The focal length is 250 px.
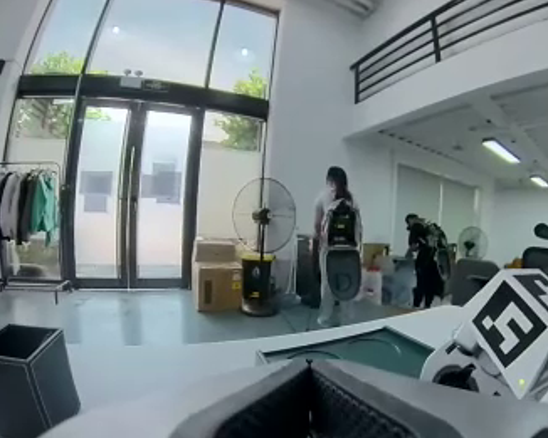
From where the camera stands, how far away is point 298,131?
3.787m

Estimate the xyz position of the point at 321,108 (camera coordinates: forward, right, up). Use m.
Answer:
(3.905, 0.743, 1.809)

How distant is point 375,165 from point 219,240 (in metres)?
2.995

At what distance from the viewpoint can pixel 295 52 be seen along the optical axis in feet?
12.258

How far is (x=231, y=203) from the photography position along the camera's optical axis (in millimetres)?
3747

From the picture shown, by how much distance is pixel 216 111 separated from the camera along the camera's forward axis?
362.1cm

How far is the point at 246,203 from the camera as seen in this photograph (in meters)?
3.602

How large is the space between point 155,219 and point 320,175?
98.76 inches

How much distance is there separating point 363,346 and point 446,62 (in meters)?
3.216

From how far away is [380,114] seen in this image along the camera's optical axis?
129.56 inches

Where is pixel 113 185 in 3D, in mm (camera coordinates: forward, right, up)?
(3222, -2182, 471)

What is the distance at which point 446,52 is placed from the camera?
239.5 cm

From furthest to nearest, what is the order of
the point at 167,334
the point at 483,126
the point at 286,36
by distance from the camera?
the point at 286,36 → the point at 483,126 → the point at 167,334

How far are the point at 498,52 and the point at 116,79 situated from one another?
14.826ft

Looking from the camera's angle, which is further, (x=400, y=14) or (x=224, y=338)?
(x=400, y=14)

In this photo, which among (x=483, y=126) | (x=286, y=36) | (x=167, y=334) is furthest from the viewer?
(x=286, y=36)

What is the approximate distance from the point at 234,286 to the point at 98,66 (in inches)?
142.12

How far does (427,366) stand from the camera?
0.229 meters

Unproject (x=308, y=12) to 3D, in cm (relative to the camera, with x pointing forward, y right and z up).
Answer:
(378.3, 50.5, 364.6)

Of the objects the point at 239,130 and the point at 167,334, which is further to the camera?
the point at 239,130

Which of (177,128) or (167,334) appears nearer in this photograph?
(167,334)

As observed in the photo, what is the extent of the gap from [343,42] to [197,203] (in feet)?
12.438

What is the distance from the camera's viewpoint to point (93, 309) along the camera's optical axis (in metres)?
2.492
